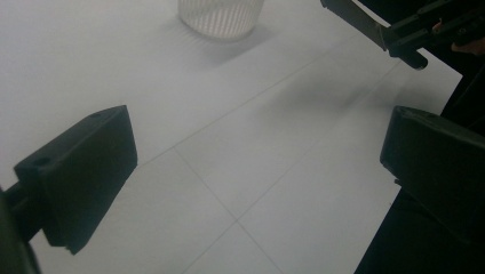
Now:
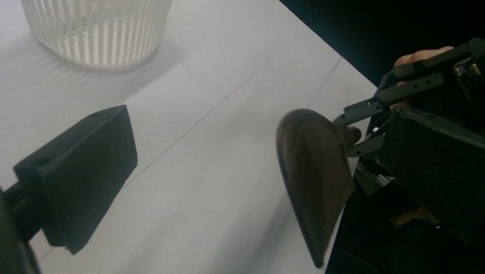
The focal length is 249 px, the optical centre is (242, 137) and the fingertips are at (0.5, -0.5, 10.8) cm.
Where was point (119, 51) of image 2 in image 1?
[229, 27]
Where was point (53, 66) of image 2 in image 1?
[188, 35]
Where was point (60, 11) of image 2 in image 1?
[197, 1]
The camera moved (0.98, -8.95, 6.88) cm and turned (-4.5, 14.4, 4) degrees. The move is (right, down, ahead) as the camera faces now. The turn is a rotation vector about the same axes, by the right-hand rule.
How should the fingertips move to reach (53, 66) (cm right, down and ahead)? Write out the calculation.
In image 1: (188, 35)
Lens distortion: small
With the camera's turn undone = (188, 35) rotated by (4.5, -14.4, -4) degrees = (104, 7)
Shift in y = 7 - 66 = -59 px
Pixels from centre = 7 - 137 = -130 px
Depth = (focal length * move down - pixels from centre * move ahead) / shift = (249 * (-8.95) - (-130) * 6.88) / (-59) = (-2228.55 - (-894.4)) / (-59) = -1334.15 / (-59) = 22.6 cm
Right of the camera ≈ -17.4 cm
Down from the camera ≈ -6.5 cm
From the fingertips = (right, down, depth) - fingertips = (-17.4, -6.5, 22.6) - (0.5, -0.5, 10.8) = (-17.9, -6.0, 11.8) cm
Would closing now pinch that exact spot? no
